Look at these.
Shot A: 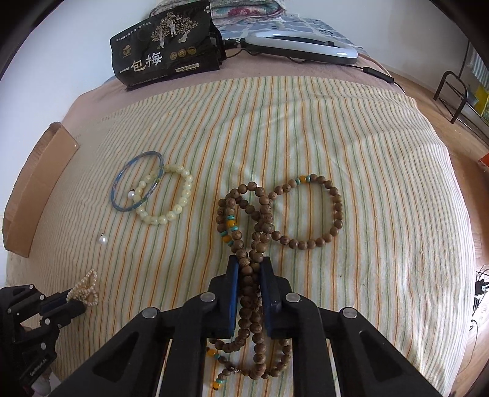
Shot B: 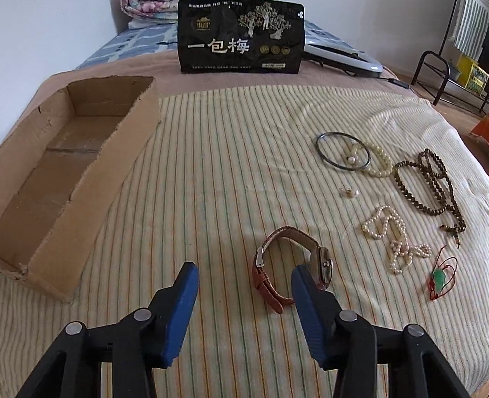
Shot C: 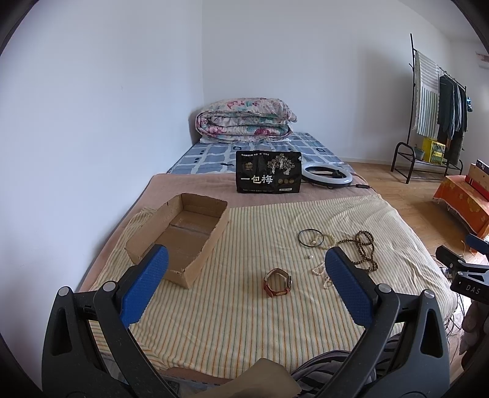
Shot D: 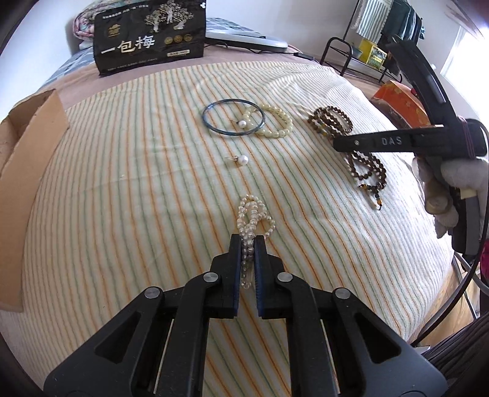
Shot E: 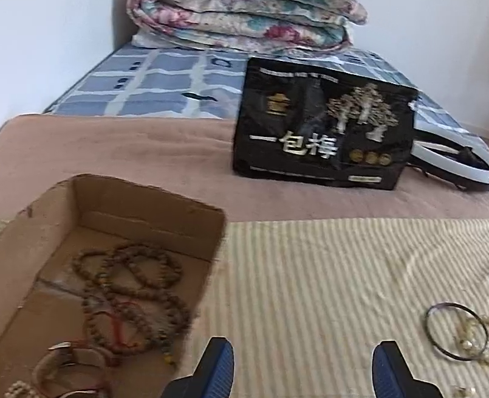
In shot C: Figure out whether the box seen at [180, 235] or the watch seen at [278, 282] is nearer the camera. The watch, I think.
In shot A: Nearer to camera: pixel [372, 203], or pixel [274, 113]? Pixel [372, 203] is closest.
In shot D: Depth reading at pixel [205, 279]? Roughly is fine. Approximately 8 cm.
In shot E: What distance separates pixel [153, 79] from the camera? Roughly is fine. Close to 84 cm.
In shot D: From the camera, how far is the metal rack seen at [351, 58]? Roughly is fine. About 127 cm from the camera.
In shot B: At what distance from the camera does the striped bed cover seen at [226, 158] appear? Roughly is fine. Maybe 25 cm.
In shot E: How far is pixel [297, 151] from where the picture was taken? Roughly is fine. Roughly 47 cm from the viewpoint.
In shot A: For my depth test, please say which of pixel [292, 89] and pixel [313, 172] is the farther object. I think pixel [292, 89].
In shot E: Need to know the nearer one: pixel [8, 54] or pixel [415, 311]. Should be pixel [415, 311].
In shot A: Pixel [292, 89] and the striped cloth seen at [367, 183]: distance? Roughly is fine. 15 cm
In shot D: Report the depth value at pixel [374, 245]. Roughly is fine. The depth is 14 cm.
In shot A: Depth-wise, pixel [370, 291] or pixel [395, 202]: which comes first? The nearer one is pixel [370, 291].
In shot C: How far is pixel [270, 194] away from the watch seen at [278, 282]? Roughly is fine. Roughly 37 cm in a straight line.
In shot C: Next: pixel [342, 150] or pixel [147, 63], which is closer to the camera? It's pixel [147, 63].
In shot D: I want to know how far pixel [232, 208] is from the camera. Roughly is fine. It's 14 cm away.
